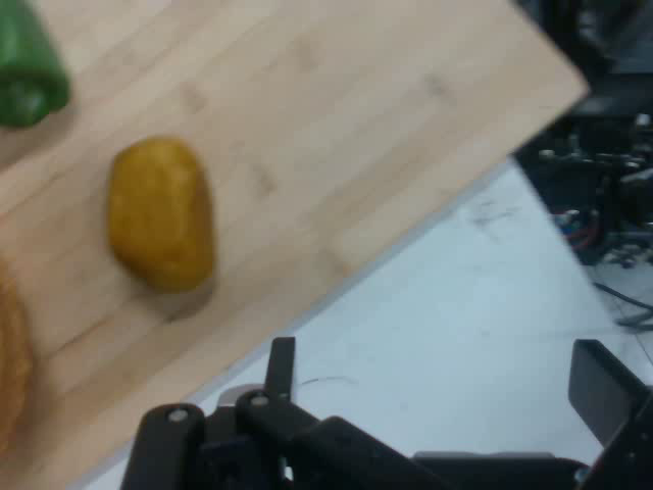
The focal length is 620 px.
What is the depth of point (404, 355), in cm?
37.2
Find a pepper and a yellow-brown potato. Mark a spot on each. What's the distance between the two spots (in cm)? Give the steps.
Pepper: at (35, 86), depth ≈ 37.0 cm
Yellow-brown potato: at (159, 198), depth ≈ 34.0 cm
Difference across the image ≈ 10.7 cm
Depth difference = 37.0 - 34.0 = 3.0 cm
Total distance = √(difference across the image² + depth difference²) = √(10.7² + 3.0²) = 11.1 cm
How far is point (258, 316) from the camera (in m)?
0.379
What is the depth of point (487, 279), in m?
0.374
